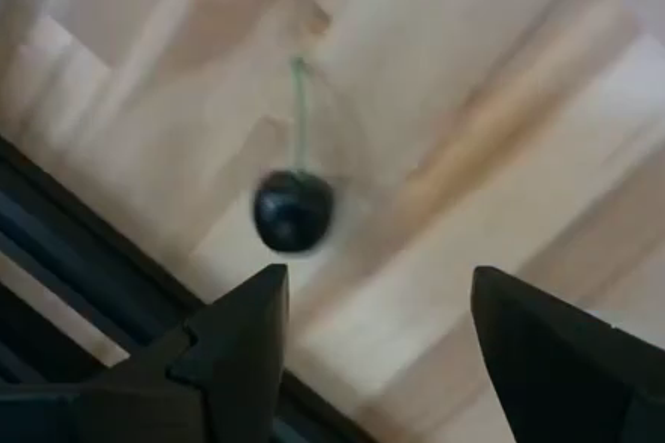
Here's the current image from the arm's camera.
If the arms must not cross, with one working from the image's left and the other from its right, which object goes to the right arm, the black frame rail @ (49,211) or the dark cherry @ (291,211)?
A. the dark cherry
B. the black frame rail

A

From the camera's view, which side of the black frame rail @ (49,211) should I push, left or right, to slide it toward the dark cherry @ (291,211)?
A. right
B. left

B

